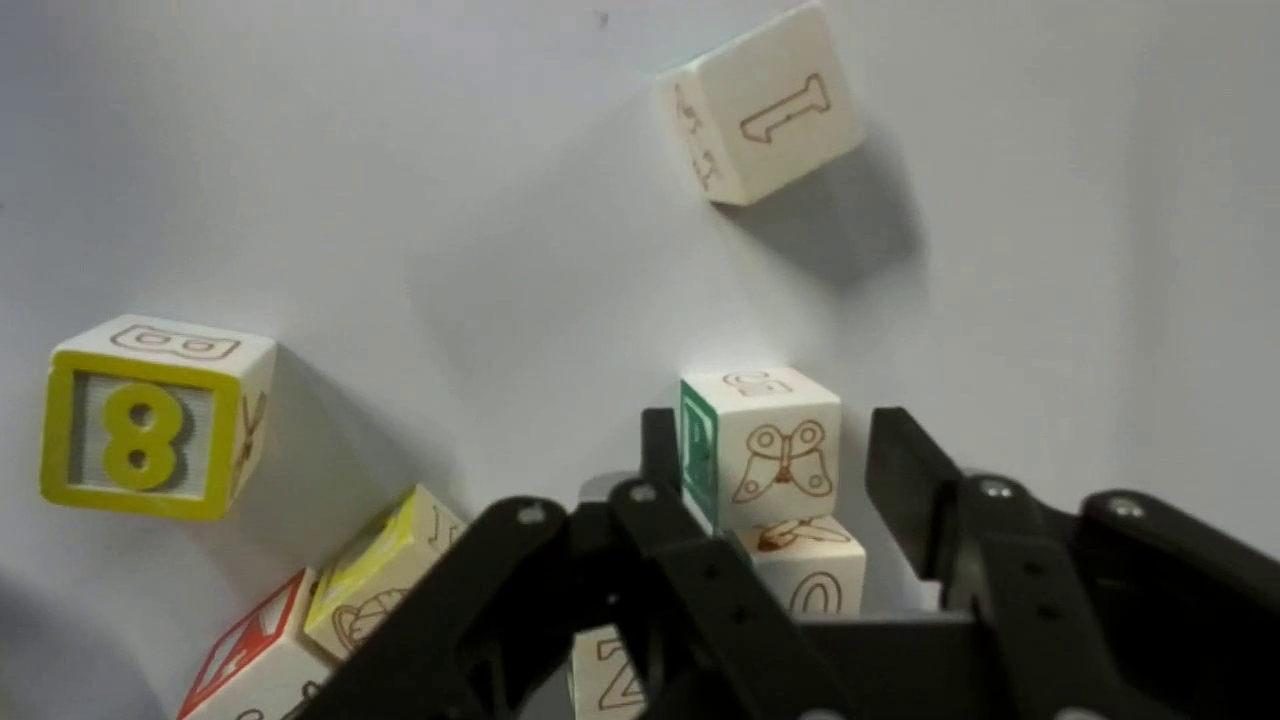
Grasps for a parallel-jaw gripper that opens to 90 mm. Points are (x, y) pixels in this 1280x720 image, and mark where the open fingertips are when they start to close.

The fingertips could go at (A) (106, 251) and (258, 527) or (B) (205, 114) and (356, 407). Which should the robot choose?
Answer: A

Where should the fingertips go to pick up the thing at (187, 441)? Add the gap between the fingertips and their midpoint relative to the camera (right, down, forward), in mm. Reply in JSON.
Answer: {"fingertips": [[37, 382], [321, 421]], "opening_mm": 54, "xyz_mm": [-98, 8, 157]}

